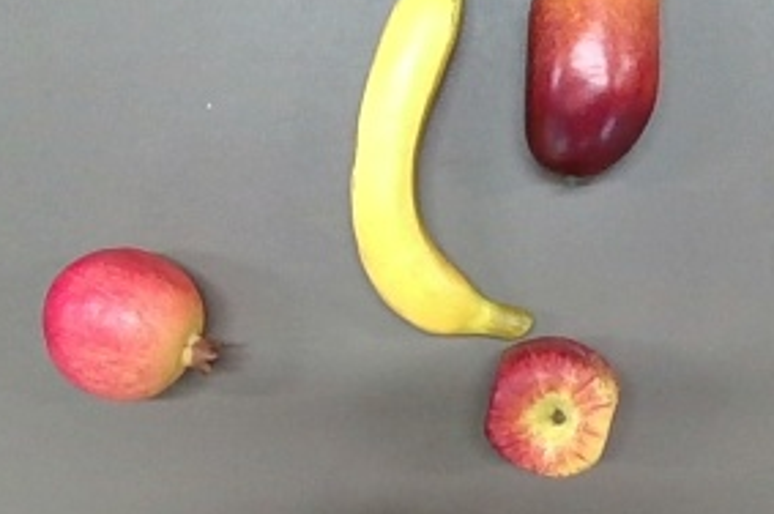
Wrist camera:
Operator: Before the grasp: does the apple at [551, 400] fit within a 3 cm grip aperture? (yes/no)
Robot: no
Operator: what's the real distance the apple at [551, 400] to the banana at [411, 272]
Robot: That's roughly 9.4 cm.
